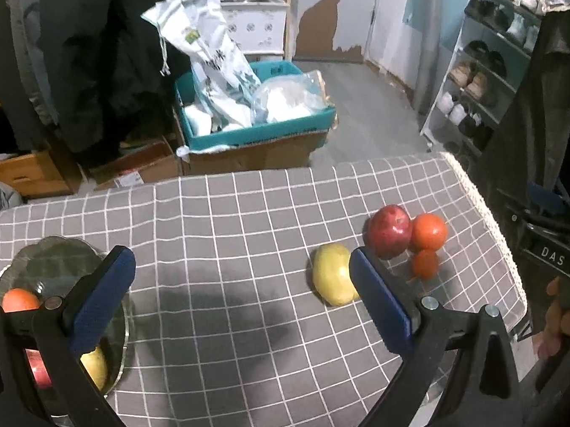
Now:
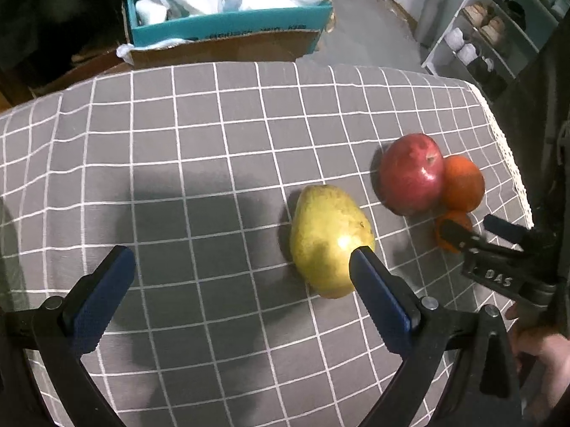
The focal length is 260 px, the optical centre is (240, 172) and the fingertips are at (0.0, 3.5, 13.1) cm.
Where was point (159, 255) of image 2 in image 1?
[236, 289]
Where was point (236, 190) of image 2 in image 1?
[279, 251]
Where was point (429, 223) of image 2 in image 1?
[407, 262]
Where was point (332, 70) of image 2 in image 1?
[334, 169]
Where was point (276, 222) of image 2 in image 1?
[304, 268]
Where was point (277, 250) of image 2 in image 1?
[305, 284]
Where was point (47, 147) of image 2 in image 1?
[150, 223]
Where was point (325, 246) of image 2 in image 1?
[334, 276]
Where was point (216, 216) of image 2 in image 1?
[268, 266]
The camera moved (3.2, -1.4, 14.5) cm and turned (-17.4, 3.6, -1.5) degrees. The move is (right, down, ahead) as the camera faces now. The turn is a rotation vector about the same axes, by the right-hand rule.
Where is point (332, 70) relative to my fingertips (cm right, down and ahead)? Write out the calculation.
In image 1: (334, 169)
Lens distortion: too large to triangulate
Depth ~ 25.3 cm
Right of the camera ~ 10.0 cm
Down from the camera ~ -11.1 cm
From the fingertips = (right, down, depth) - fingertips = (10.0, -11.1, 25.3) - (0.0, 3.5, 13.1) = (10.0, -14.6, 12.2) cm
Between the fingers? no
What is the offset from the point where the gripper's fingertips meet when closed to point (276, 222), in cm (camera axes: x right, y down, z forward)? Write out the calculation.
In image 1: (304, 268)
Lens distortion: too large to triangulate
Depth ~ 20.7 cm
Right of the camera = (x - centre x) * depth / focal length = (276 - 240) * 20.7 / 260 = 2.9 cm
Down from the camera = (y - centre y) * depth / focal length = (222 - 172) * 20.7 / 260 = 4.0 cm
From the fingertips = (right, down, depth) - fingertips = (2.9, 4.0, 20.7) - (0.0, 3.5, 13.1) = (2.9, 0.5, 7.6) cm
Between the fingers? no
